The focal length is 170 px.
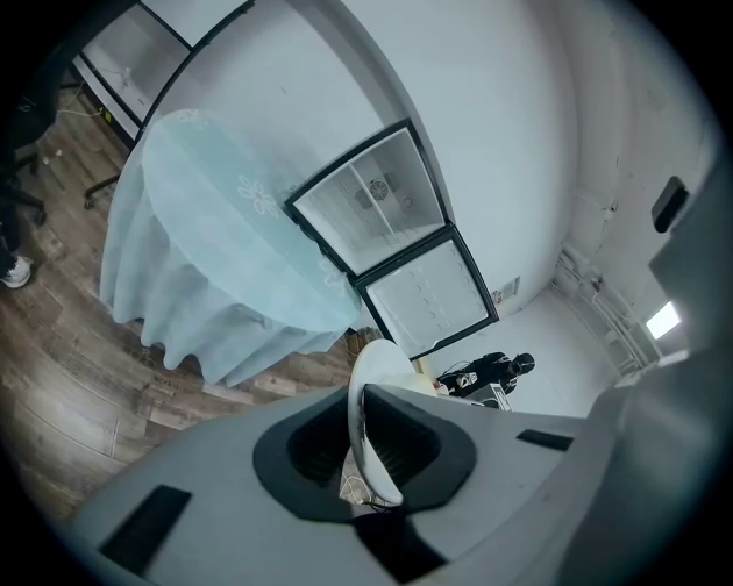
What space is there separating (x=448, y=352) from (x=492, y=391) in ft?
9.317

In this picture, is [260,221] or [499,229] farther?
[499,229]

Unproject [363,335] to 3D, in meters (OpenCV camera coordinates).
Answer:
(-0.035, 0.505, 2.046)

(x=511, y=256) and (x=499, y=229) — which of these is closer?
(x=499, y=229)

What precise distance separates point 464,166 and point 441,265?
82.9 cm

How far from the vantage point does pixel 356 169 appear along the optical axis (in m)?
0.608

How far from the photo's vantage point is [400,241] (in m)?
0.686

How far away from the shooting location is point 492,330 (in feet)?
8.025

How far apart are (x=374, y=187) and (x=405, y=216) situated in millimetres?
200

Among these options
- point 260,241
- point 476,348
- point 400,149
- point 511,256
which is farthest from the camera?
point 476,348

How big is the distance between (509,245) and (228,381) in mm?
2225

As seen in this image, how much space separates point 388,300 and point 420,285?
0.137 m

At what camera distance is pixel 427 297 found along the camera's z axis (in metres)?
0.645

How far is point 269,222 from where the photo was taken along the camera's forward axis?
15.90 inches

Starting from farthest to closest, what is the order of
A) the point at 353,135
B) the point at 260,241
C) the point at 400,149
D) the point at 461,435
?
the point at 353,135 → the point at 400,149 → the point at 260,241 → the point at 461,435

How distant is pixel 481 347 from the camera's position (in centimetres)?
242.9

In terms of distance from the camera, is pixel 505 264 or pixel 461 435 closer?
pixel 461 435

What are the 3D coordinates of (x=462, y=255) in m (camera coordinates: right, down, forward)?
(0.350, -0.139, 0.588)

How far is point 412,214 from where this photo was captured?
0.748 meters

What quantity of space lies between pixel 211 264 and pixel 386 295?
0.563 metres

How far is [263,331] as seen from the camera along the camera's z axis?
0.970 ft

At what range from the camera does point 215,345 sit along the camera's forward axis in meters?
0.318

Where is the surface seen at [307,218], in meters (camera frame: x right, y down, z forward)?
(-0.190, -0.244, 0.529)
